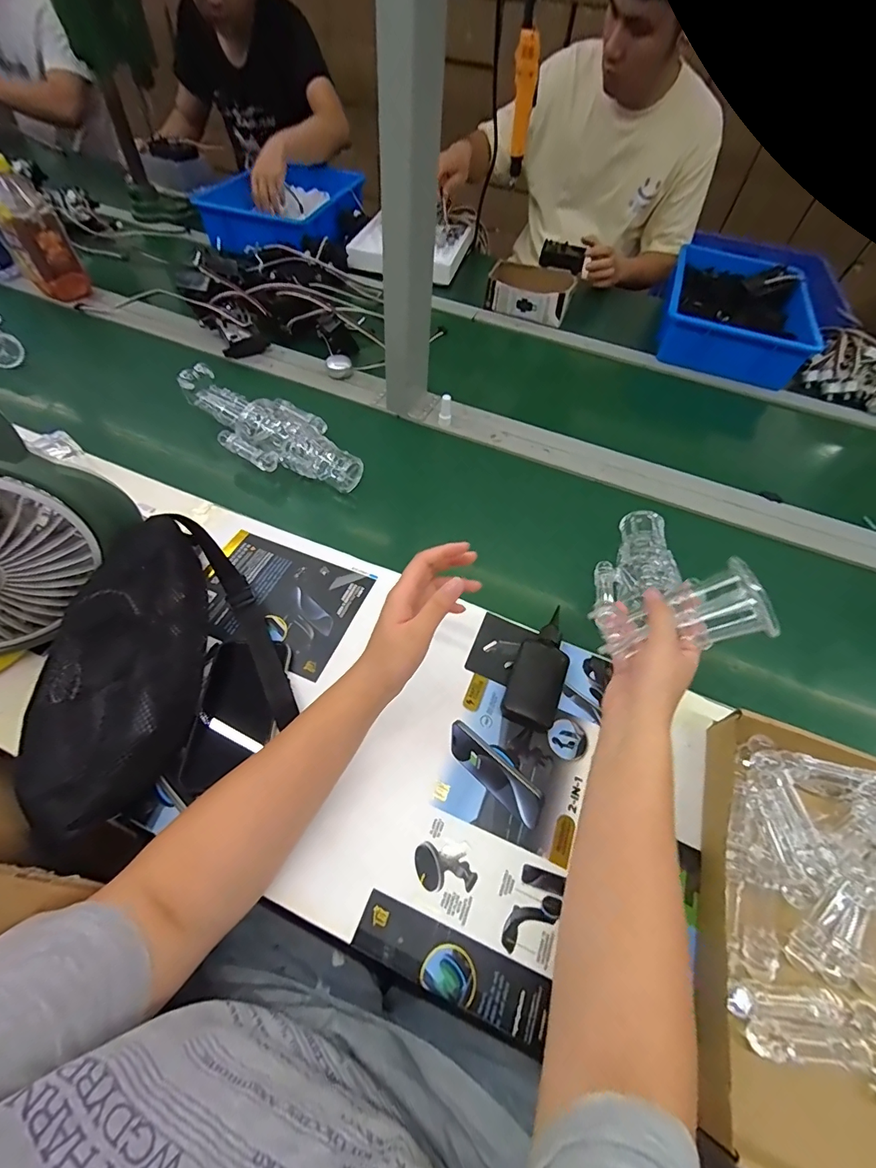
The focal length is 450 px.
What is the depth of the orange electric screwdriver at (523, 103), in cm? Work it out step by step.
Edges: (527, 27), (519, 176)
True size parallel to the image plane ≈ 28.4 cm
Size in pixels = √((527 - 519)² + (176 - 27)²) = 149 px
Depth = focal length · true size / size in pixels = 450 · 28.4 / 149 = 85.8 cm
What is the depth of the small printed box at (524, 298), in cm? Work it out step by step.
Edges: (488, 280), (569, 301)
True size parallel to the image plane ≈ 18.3 cm
Size in pixels = √((569 - 488)² + (301 - 280)²) = 84 px
Depth = focal length · true size / size in pixels = 450 · 18.3 / 84 = 98.0 cm
